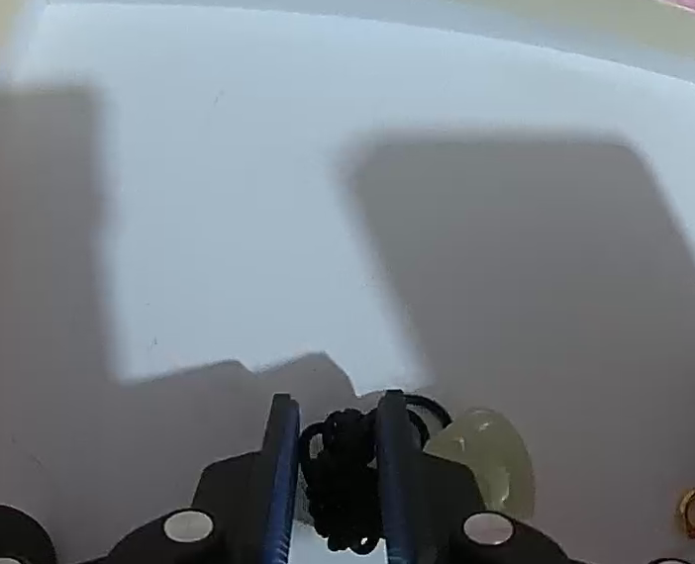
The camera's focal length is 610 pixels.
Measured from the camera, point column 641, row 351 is 15.5 cm away.
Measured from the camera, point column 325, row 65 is 17.9 cm away.
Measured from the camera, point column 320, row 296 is 15.1 cm away.
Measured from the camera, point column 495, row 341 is 15.1 cm away.
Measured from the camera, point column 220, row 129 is 16.6 cm away.
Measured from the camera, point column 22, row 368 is 13.3 cm away.
